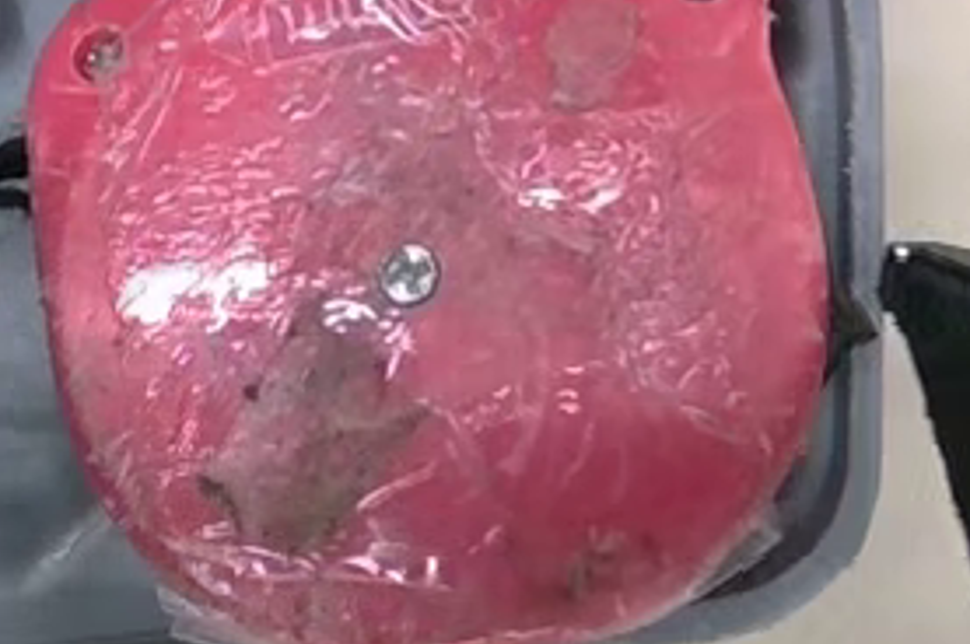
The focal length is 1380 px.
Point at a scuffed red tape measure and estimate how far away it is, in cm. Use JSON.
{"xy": [428, 243], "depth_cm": 10.2}
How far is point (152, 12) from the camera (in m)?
0.11
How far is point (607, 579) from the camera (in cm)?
10.0
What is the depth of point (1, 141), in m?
0.13
